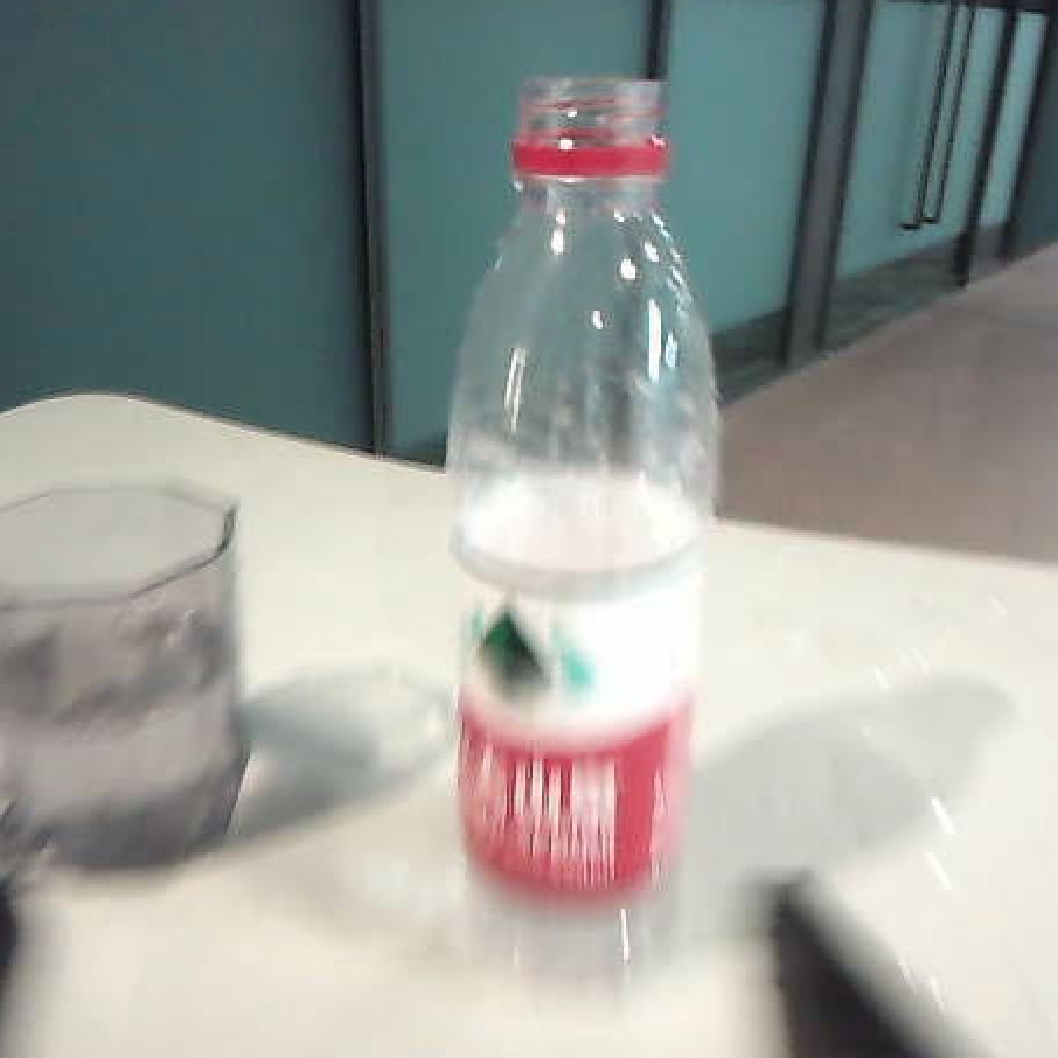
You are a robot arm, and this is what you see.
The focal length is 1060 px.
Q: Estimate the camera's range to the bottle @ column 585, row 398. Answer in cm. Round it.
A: about 22 cm
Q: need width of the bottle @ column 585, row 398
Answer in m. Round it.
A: about 0.06 m
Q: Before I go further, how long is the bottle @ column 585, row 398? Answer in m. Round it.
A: about 0.19 m
